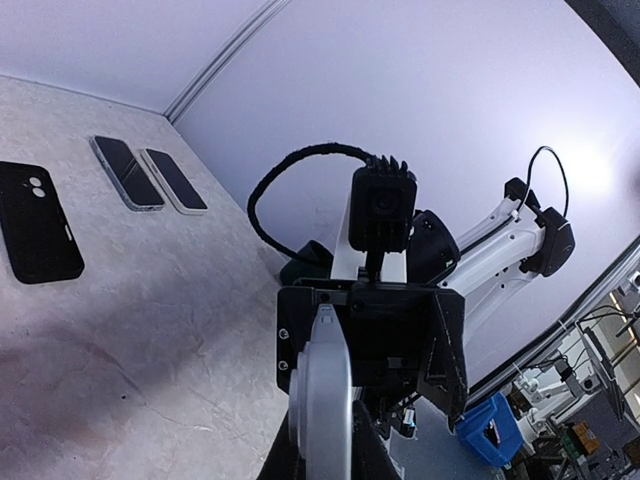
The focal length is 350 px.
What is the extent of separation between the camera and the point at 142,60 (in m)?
0.595

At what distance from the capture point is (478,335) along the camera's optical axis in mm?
733

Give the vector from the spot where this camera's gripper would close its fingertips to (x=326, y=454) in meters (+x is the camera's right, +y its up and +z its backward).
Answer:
(0.000, 0.012, 0.039)

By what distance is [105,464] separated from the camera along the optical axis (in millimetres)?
181

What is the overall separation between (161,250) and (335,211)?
0.429 m

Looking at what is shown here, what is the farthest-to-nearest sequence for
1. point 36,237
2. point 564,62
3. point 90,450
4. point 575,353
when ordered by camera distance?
point 575,353
point 564,62
point 36,237
point 90,450

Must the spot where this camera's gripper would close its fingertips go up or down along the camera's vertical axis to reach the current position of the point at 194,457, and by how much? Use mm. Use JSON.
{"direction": "down", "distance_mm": 132}

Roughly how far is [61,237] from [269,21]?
2.359 ft

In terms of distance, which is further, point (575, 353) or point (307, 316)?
point (575, 353)

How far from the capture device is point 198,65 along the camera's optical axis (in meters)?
0.747

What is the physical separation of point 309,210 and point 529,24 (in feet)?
2.250

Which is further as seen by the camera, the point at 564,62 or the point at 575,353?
the point at 575,353

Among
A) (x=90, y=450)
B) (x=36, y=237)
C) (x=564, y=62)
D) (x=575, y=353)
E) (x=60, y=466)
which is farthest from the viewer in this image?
(x=575, y=353)

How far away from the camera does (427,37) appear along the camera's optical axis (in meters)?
0.671

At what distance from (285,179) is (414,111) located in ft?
1.056

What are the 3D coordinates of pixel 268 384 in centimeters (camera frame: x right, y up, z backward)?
(-6.3, -17.2, -39.7)

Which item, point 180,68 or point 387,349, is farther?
point 180,68

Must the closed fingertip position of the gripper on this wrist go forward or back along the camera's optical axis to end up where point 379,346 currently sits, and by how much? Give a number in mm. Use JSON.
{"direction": "forward", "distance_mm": 124}

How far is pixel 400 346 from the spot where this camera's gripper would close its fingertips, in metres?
0.135

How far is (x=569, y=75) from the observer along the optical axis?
603mm

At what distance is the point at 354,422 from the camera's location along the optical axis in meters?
0.078

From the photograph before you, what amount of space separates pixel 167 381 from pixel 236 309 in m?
0.180

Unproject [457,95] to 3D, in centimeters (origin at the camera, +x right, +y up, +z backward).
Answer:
(29.2, 31.1, -67.6)

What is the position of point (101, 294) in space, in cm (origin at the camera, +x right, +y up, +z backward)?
(-21.2, -5.2, -29.3)

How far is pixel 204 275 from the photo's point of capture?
45.9cm

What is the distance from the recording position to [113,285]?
31.3cm

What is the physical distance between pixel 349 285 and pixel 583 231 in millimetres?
710
